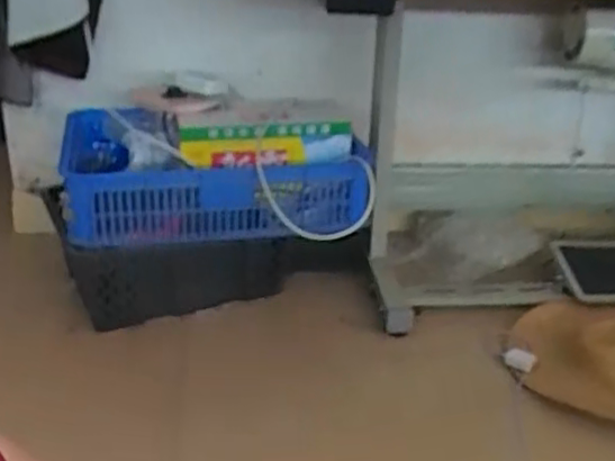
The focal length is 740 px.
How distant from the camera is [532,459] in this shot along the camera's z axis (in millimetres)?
1385

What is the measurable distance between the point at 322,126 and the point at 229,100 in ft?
0.65

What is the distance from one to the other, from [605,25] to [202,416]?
1.16 m

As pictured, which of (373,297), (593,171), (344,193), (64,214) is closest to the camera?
(64,214)

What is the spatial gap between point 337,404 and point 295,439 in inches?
4.76

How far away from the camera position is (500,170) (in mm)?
1853

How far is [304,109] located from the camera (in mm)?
1602

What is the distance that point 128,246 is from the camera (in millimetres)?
1337

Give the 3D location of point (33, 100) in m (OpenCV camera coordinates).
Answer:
(-0.572, -0.271, 1.538)

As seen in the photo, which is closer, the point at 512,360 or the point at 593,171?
the point at 512,360

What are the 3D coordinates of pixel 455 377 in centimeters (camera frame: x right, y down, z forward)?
(29.2, 28.9, 144.8)

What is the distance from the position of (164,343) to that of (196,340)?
2.55 inches

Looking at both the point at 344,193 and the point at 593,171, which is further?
the point at 593,171

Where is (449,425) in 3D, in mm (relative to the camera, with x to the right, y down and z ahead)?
(280, 386, 1453)

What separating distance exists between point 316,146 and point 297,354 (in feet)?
1.41

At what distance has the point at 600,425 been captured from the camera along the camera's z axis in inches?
52.40

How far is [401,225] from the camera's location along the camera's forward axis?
1.88m

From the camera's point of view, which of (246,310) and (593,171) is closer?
(246,310)

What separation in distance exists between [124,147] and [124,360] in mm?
445

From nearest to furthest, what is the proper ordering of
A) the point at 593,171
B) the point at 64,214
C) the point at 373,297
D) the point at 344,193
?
1. the point at 64,214
2. the point at 344,193
3. the point at 373,297
4. the point at 593,171

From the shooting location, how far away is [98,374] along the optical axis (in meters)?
1.56

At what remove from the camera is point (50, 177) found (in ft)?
5.23

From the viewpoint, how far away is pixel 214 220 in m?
1.35
